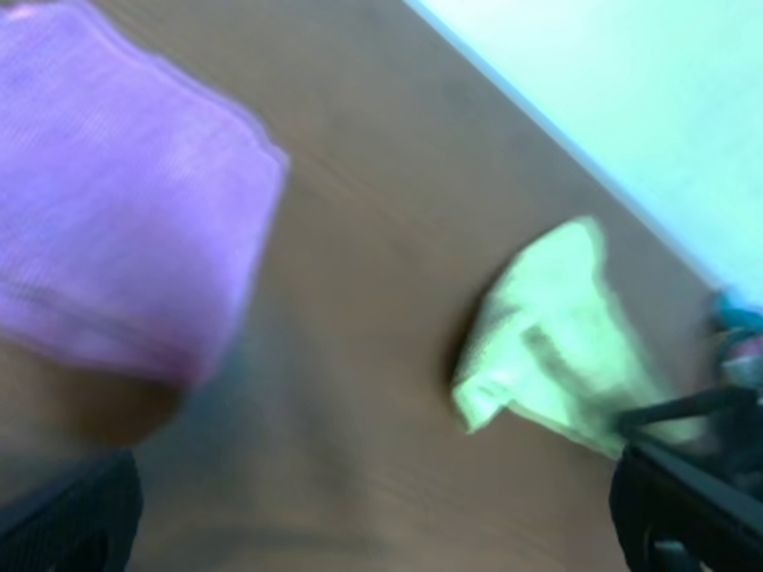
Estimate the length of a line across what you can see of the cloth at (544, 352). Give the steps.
True span ≈ 14.1 cm
Edge pixels: (507, 268), (584, 444)
Span in the image = √((584 − 507)² + (444 − 268)²) = 192 px
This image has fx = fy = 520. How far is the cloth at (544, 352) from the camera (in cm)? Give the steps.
Distance from the camera = focal length × true span ÷ span in the image = 520 × 14.1 ÷ 192 = 38.2 cm
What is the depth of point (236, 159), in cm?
23.0
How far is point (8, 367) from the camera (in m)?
0.175
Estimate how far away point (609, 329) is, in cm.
48.3
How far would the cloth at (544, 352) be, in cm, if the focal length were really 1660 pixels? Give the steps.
Distance from the camera = focal length × true span ÷ span in the image = 1660 × 14.1 ÷ 192 = 121.9 cm
